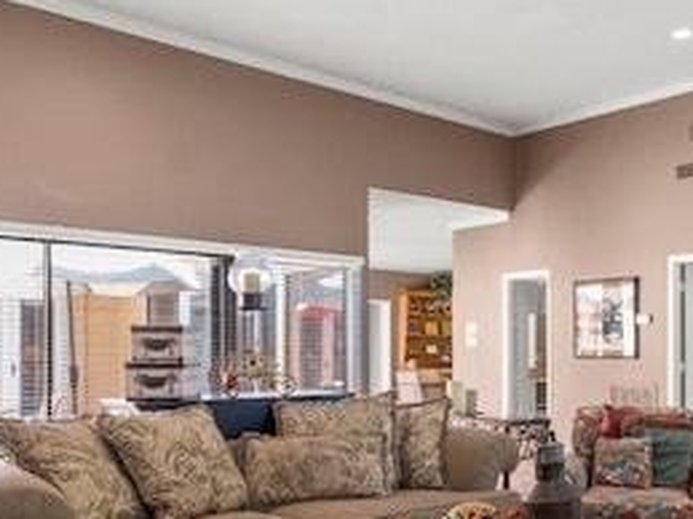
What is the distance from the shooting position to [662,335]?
258 inches

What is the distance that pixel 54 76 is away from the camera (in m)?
5.89

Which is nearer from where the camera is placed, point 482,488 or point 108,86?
point 482,488

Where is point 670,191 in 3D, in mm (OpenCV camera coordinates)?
(2742, -596, 6617)

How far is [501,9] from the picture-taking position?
5.38 m

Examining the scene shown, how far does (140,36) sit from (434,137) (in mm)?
2581

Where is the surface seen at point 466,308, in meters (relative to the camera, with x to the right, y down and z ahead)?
(1.33, 0.54, 8.83)

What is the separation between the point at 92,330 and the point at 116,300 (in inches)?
10.2

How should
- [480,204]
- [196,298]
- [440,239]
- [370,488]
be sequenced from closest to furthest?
[370,488] → [196,298] → [480,204] → [440,239]

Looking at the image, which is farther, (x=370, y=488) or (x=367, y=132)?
(x=367, y=132)

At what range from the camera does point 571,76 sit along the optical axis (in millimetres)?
6561

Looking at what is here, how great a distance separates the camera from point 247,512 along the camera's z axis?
3582 mm

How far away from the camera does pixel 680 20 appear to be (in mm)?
5297

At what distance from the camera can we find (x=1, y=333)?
567 centimetres

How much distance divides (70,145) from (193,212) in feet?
2.82

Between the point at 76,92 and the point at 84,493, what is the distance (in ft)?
11.1

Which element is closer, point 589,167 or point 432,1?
point 432,1

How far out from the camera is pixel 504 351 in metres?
8.38

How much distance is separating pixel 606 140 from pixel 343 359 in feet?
10.0

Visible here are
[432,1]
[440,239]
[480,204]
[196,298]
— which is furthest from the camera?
[440,239]

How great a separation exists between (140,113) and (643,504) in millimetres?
4264

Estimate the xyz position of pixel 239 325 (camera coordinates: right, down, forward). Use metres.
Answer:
(-0.75, 0.52, 6.50)

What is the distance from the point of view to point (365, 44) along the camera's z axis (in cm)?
620
